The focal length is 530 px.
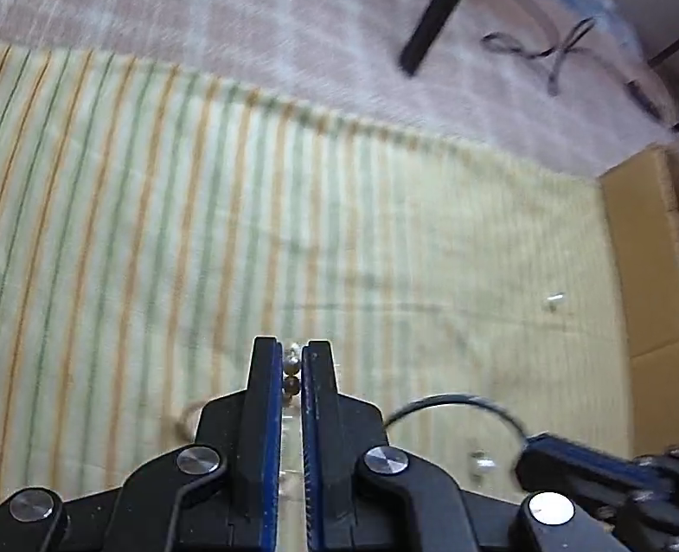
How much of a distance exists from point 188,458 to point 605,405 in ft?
1.020

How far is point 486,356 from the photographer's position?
26.5 cm

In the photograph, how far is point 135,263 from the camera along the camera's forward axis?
0.185 m

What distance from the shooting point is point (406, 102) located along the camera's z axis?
29.7cm

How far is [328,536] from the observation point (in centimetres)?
6.5

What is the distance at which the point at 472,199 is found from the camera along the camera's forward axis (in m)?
0.296

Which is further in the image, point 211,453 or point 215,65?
point 215,65

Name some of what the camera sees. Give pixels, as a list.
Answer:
- pearl necklace (291, 364)

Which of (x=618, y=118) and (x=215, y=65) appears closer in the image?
(x=215, y=65)

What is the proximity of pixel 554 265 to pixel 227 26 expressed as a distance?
239 mm

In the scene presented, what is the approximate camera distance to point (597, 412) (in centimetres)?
30.3

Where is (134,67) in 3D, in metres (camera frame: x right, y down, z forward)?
(-0.088, -0.090, 0.206)

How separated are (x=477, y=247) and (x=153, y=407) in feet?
0.620

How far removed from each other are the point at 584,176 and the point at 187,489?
0.400 metres

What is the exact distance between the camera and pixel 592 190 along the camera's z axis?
384 millimetres

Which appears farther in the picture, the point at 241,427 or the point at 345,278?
the point at 345,278

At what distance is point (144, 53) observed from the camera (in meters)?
0.214

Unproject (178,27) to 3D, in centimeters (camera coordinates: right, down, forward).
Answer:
(-7.7, -11.9, 22.9)
